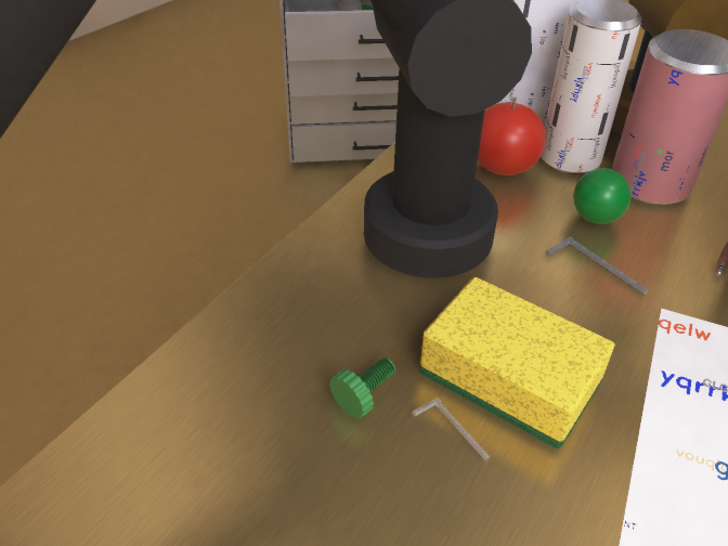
**Question:** Quick one: the hex key located at (454, 423) or the ball located at (601, 196), which is farther out from the camera?
**Answer:** Of the ball located at (601, 196) and the hex key located at (454, 423), the more remote from the camera is the ball.

**Question:** Estimate depth: the can located at (675, 113).
**Answer:** Seen from the camera, the can located at (675, 113) lies at a depth of 53.3 centimeters.

**Question:** How far off is pixel (470, 236) from whoever took this picture?
**Answer:** From the viewpoint of this photo, pixel (470, 236) is 50.6 centimeters away.

**Question:** What depth would a depth sensor at the camera report for pixel (676, 528)?
**Answer:** Pixel (676, 528) is at a depth of 38.6 centimeters.

**Question:** How far is pixel (119, 251) from where the picture was taken?
**Answer:** Measured from the camera, pixel (119, 251) is 192.5 centimeters away.

**Question:** please estimate depth for pixel (477, 480)
**Answer:** The depth at pixel (477, 480) is 40.6 centimeters.

